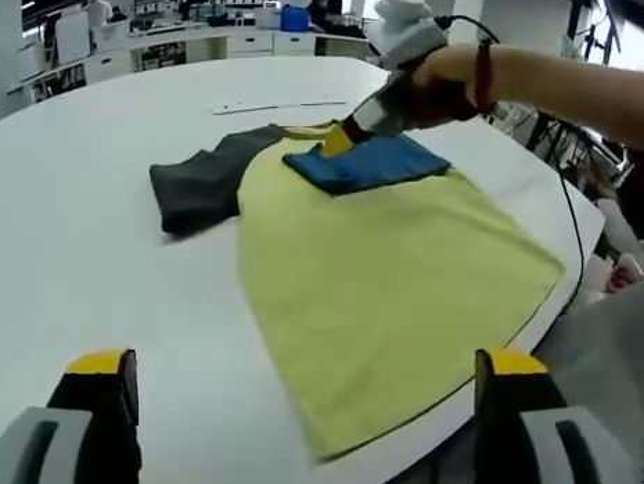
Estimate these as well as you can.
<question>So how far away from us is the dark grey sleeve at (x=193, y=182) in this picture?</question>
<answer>11.3 in</answer>
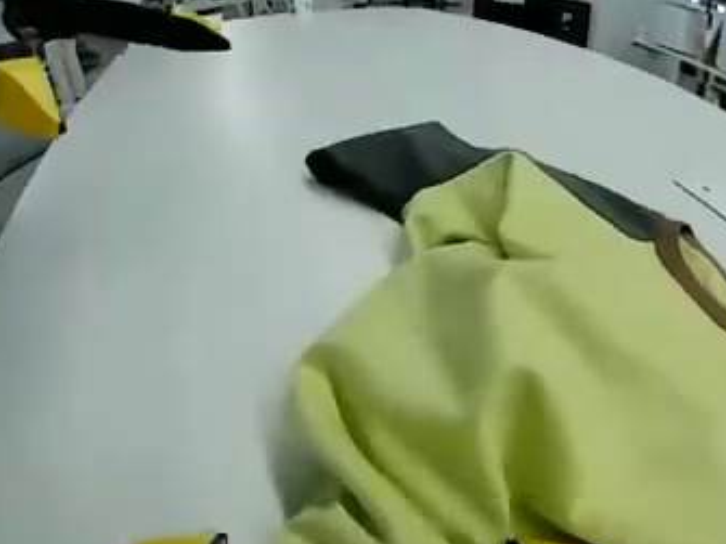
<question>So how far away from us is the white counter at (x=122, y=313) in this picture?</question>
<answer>8.1 in</answer>
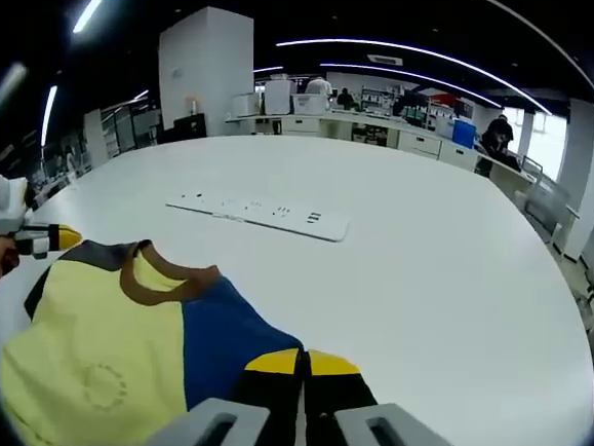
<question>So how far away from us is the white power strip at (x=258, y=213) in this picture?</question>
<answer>11.1 in</answer>
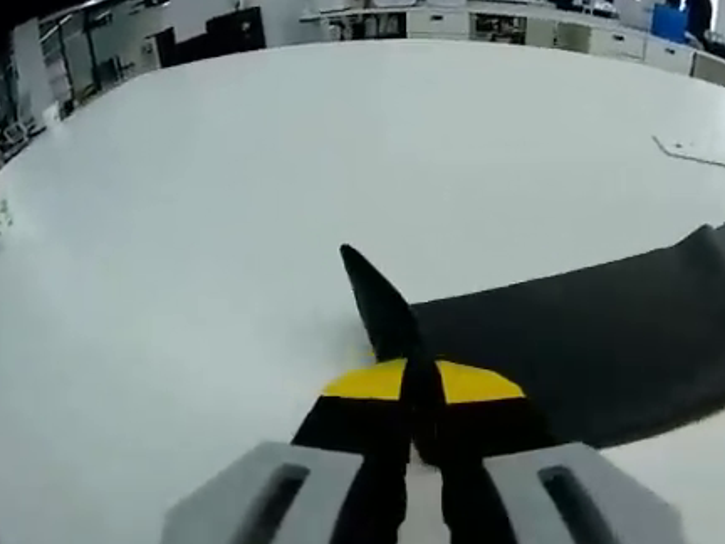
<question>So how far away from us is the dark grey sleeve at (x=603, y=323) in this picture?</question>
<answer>6.6 in</answer>
